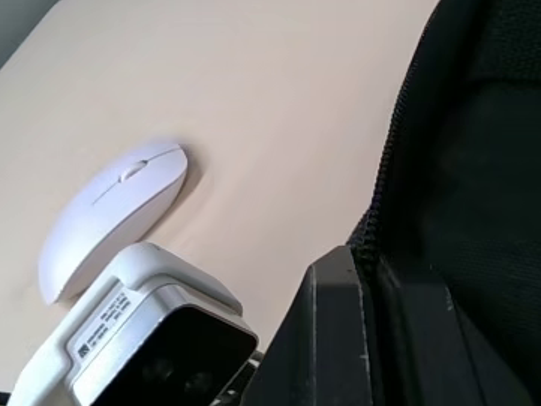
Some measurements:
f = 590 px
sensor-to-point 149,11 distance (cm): 48.1
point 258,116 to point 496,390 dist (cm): 24.8
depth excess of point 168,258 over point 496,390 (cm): 9.4
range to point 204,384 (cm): 16.0
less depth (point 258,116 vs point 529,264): point 529,264
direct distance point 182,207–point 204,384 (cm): 14.8
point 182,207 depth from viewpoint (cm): 29.8
